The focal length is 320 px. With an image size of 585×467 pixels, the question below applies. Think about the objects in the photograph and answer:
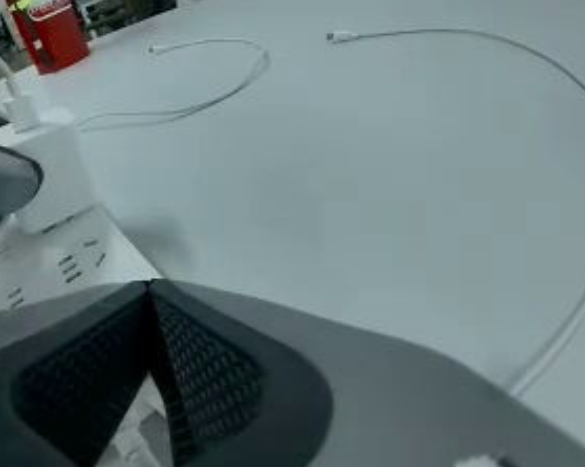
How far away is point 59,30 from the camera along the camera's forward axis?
1.314 ft

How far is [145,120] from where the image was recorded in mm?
270

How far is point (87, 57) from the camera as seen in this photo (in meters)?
0.477

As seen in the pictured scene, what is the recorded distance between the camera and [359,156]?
8.44 inches

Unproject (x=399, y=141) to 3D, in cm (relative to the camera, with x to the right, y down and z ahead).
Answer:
(7.5, -5.8, 21.9)

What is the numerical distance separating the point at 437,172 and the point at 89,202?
20.0 centimetres

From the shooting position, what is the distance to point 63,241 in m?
0.135

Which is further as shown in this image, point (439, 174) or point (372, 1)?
point (372, 1)

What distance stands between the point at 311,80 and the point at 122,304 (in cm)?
27.0

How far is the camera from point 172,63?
371 millimetres

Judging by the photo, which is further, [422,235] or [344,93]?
[344,93]

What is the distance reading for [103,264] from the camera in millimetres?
129

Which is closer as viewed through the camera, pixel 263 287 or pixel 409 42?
pixel 263 287

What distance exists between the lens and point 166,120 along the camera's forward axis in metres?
0.266

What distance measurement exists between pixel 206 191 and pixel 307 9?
0.448 meters

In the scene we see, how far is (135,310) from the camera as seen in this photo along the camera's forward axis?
97mm

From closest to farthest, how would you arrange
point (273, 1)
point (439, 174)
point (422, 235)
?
point (422, 235) → point (439, 174) → point (273, 1)

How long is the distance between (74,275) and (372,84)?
272 mm

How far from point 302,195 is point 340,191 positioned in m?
0.022

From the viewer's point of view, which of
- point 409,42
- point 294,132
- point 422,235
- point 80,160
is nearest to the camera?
point 80,160

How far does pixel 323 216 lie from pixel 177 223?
0.085 m

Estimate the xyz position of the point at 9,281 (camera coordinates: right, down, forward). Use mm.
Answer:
(-132, 35, 119)

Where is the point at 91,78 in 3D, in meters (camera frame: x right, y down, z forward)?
(-0.306, -0.235, 0.379)
